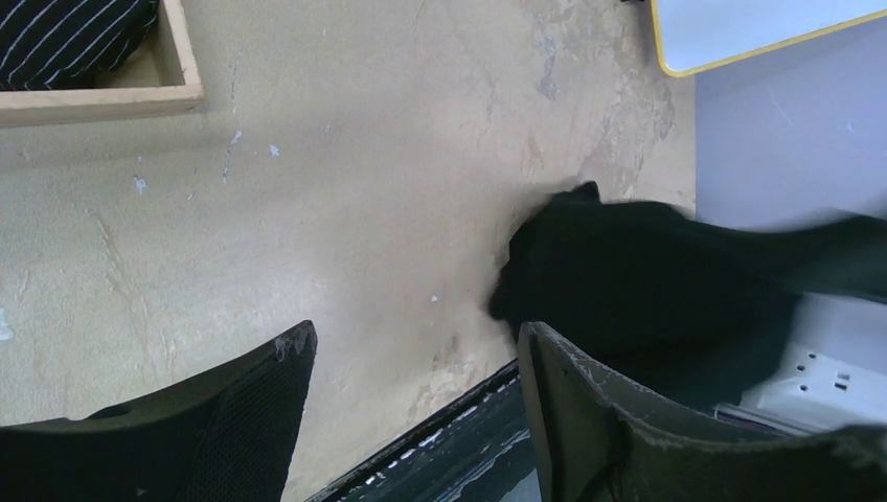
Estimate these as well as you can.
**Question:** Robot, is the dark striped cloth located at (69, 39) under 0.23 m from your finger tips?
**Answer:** yes

